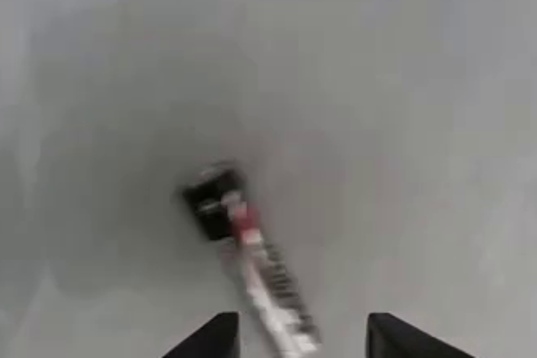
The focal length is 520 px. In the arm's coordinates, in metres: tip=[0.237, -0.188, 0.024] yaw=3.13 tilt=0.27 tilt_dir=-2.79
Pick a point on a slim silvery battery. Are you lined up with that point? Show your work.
Slim silvery battery: at (253, 265)
Where the gripper would land: (274, 299)
Error right in the picture ≈ -0.005 m
Error up in the picture ≈ 0.009 m
Picture right, in the arm's axes = (cos(yaw), sin(yaw)) = (cos(3.13), sin(3.13)) = (-1.000, 0.012)
Picture up, in the arm's axes = (-sin(yaw), cos(yaw)) = (-0.012, -1.000)
Move = error right * picture right + error up * picture up = -0.005 * (-1.000, 0.012) + 0.009 * (-0.012, -1.000) = (0.005, -0.009) m
Target = tip + move = (0.237, -0.188) + (0.005, -0.009) = (0.242, -0.197) m
Distance to move = sqrt(0.005^2 + (-0.009)^2) = 0.010 m
Lined up (within 0.02 m)? 0.010 < 0.02, so yes
